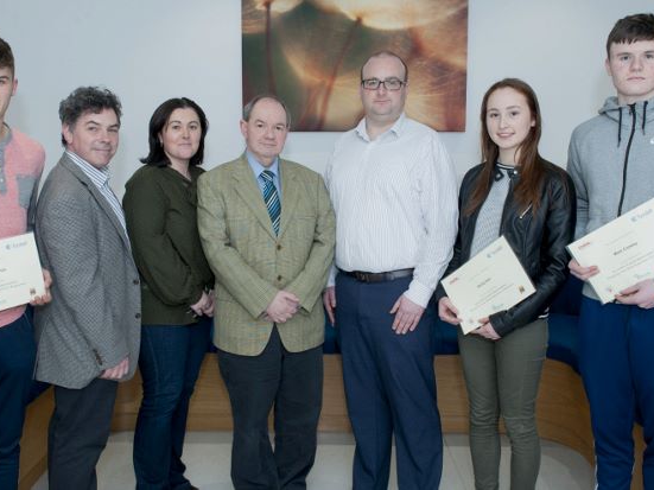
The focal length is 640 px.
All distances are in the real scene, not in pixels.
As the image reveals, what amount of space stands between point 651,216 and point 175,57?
9.85ft

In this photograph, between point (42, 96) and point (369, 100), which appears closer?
point (369, 100)

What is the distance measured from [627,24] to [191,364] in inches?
75.4

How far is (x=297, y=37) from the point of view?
3.89m

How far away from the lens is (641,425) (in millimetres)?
2333

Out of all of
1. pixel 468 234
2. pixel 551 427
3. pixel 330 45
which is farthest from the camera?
pixel 330 45

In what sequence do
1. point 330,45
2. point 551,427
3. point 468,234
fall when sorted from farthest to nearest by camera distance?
point 330,45 → point 551,427 → point 468,234

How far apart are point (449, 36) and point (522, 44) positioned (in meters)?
0.47

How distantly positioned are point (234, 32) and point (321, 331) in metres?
2.30

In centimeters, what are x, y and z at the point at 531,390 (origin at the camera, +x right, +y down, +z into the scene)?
(67, 48, 214)

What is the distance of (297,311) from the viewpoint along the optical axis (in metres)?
2.33

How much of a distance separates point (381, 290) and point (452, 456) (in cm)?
129

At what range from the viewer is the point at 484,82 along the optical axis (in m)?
4.00

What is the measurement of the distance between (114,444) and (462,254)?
2091 millimetres

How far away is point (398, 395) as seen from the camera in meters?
2.37

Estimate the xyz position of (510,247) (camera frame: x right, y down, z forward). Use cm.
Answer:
(60, 1, 210)

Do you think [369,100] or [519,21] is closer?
[369,100]

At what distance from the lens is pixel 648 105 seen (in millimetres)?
1992

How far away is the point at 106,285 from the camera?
2.06 m

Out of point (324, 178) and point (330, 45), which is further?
point (330, 45)

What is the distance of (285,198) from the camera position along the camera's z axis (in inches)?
92.2

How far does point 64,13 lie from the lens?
12.9ft

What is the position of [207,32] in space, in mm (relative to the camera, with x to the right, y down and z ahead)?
(-745, -1319, 3955)
